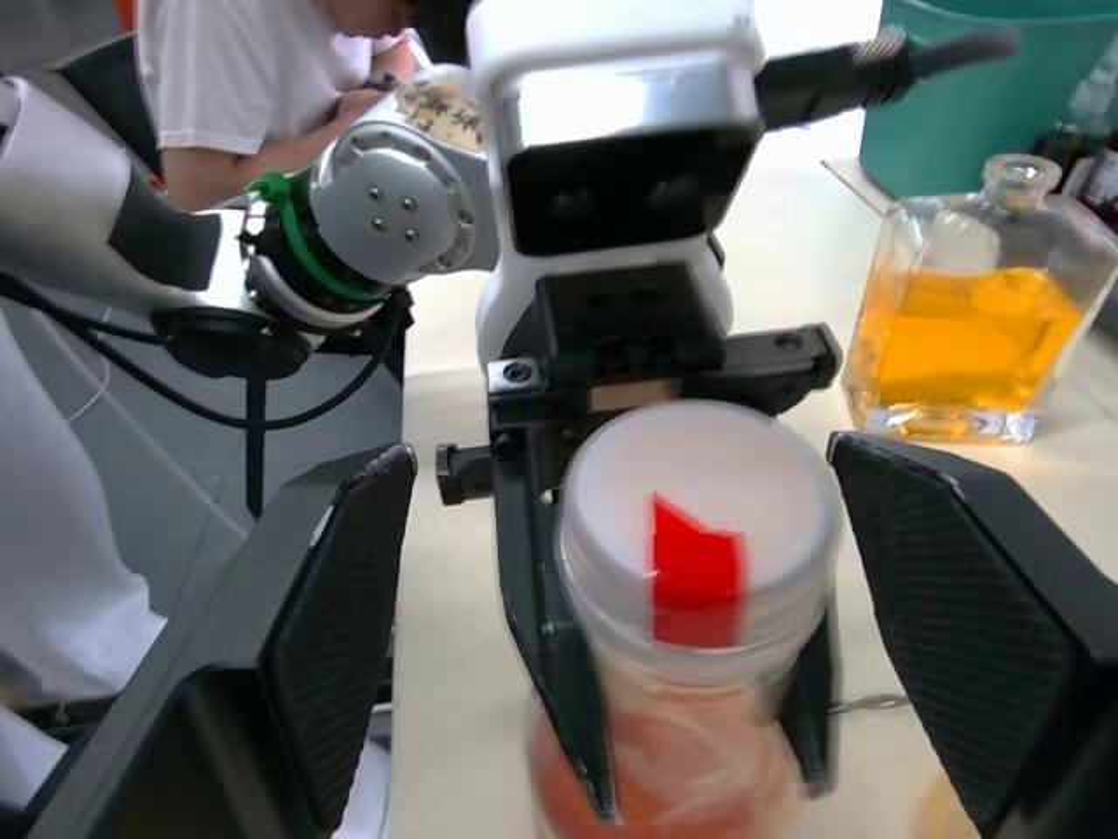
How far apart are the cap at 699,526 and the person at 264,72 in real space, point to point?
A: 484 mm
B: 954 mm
B
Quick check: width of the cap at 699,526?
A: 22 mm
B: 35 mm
B
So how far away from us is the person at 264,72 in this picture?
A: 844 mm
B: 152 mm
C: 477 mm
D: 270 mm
A
